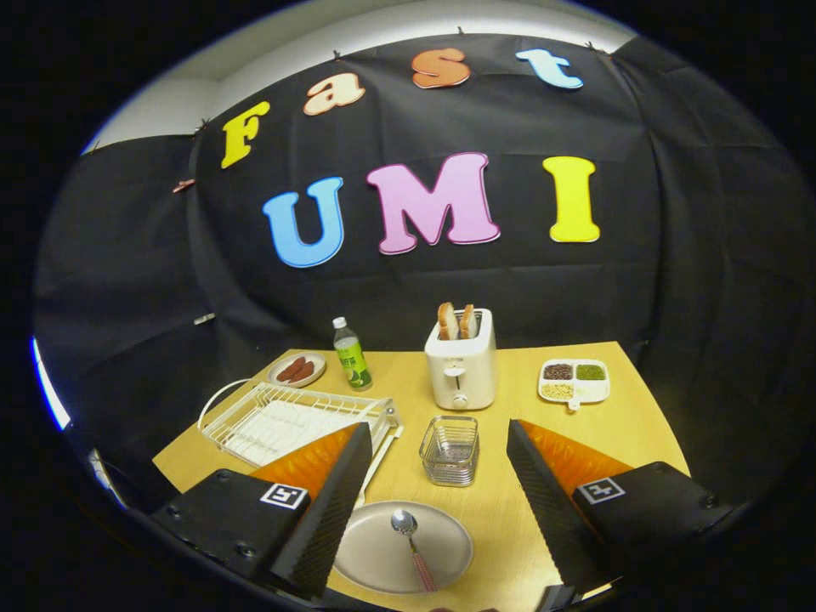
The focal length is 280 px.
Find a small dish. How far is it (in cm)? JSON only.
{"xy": [314, 358], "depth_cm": 80.9}
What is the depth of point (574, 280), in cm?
75.8
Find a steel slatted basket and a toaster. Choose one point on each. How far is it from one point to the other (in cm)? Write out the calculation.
Steel slatted basket: pixel (450, 443), depth ≈ 41.5 cm
Toaster: pixel (457, 358), depth ≈ 48.3 cm
Difference across the image ≈ 15.6 cm
Depth difference = 48.3 - 41.5 = 6.8 cm
Total distance = sqrt(difference across the image^2 + depth difference^2) = sqrt(15.6^2 + 6.8^2) = 17.0 cm
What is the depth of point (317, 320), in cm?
91.3
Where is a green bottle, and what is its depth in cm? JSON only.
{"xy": [348, 347], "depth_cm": 61.3}
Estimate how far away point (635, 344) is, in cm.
81.8
